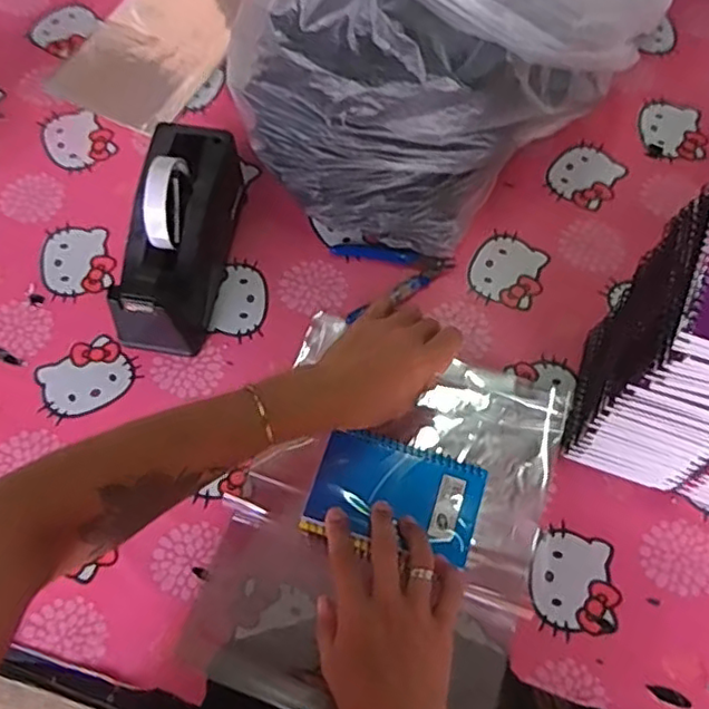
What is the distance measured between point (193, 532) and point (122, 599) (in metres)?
0.078

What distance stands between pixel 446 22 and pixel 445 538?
42.0 cm

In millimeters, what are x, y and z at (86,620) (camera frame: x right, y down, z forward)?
(-224, 222, 569)

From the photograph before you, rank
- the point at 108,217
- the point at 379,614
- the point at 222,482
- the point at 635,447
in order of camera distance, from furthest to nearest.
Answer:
the point at 108,217, the point at 222,482, the point at 635,447, the point at 379,614

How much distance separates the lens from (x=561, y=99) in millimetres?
658

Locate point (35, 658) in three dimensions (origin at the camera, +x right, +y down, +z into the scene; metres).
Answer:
(-0.262, 0.249, 0.560)

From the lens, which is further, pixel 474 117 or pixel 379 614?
pixel 474 117

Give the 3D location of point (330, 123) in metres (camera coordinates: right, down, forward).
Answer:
(-0.022, -0.209, 0.616)

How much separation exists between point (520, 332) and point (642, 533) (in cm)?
21.4

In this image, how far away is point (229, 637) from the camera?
22.14 inches

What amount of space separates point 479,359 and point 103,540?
15.12 inches

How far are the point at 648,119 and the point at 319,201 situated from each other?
1.341 ft

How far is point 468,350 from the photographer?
0.668 metres

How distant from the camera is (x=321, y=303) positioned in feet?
2.252

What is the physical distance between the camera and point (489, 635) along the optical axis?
564 millimetres

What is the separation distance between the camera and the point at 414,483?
1.818 feet

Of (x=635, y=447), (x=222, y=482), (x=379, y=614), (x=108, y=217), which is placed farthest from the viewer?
(x=108, y=217)

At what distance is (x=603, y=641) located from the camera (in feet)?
1.849

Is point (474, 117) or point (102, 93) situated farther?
point (102, 93)

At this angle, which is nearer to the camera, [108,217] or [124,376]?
[124,376]

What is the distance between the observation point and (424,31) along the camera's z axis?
57.2 centimetres

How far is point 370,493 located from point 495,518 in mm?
128

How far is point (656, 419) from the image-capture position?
504 mm
